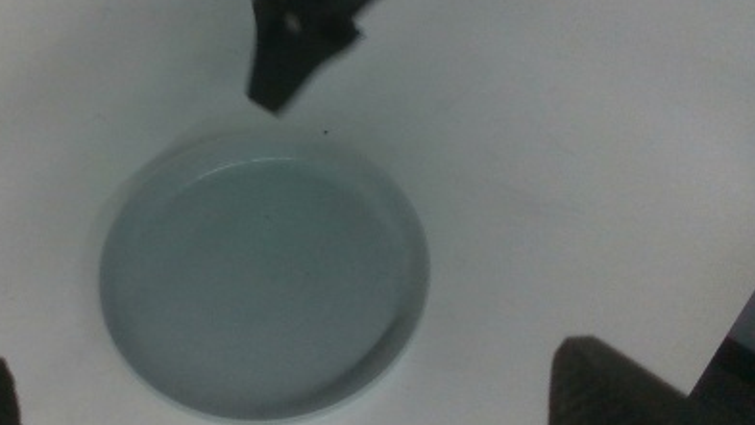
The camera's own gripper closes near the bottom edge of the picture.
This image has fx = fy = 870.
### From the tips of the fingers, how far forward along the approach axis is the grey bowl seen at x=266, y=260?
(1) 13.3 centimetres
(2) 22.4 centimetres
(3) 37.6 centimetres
3

